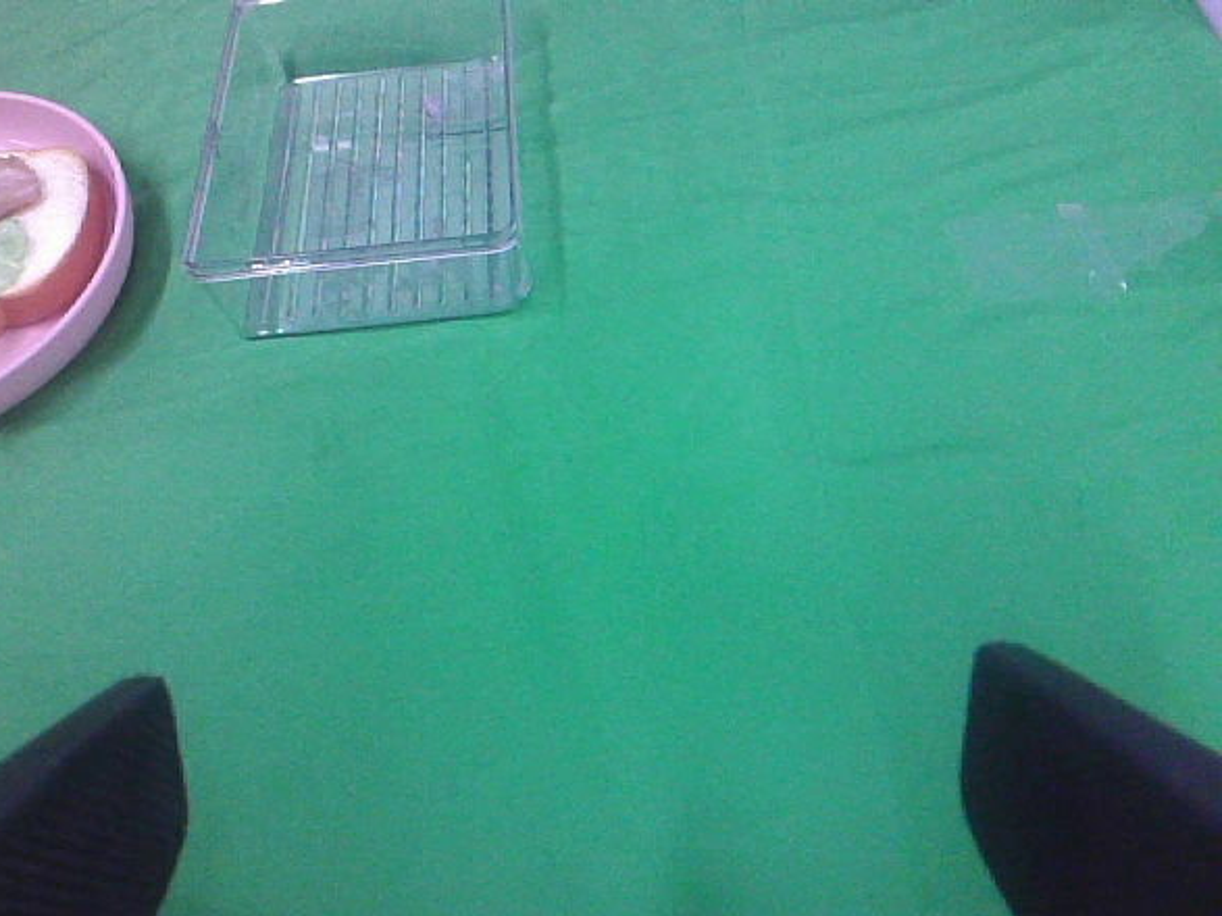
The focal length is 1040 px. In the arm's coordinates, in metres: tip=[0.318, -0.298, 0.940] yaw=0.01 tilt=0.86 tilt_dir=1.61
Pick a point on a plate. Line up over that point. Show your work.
Plate: pixel (100, 273)
Spot straight below the gripper: (562, 912)
Offset right in the picture ~ -0.187 m
Offset up in the picture ~ 0.245 m
Picture right, in the arm's axes = (cos(yaw), sin(yaw)) = (cos(0.01), sin(0.01)) = (1.000, 0.010)
Picture up, in the arm's axes = (-sin(yaw), cos(yaw)) = (-0.010, 1.000)
Move = offset right * picture right + offset up * picture up = -0.187 * (1.000, 0.010) + 0.245 * (-0.010, 1.000) = (-0.189, 0.243) m
Target = tip + move = (0.318, -0.298) + (-0.189, 0.243) = (0.129, -0.055) m
Length of the move = sqrt((-0.189)**2 + 0.243**2) = 0.308 m
Lined up before moving (within 0.02 m)? 0.308 >= 0.02, so no
